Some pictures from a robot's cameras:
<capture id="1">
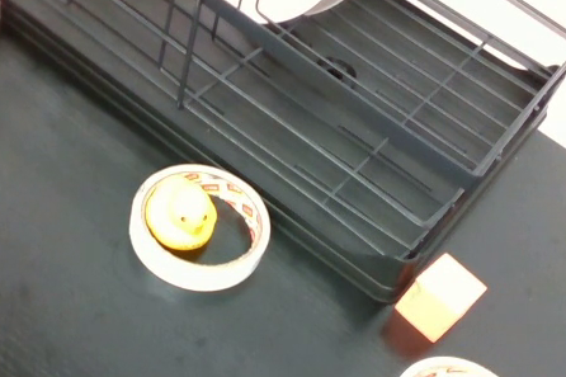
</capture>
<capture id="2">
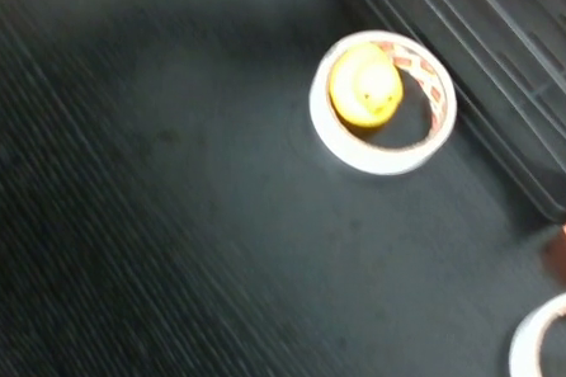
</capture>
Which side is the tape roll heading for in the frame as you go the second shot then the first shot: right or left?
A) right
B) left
B

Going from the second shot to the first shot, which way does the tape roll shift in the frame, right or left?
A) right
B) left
B

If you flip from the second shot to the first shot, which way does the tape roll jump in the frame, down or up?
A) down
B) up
A

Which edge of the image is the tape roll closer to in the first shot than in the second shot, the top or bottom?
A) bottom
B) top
A

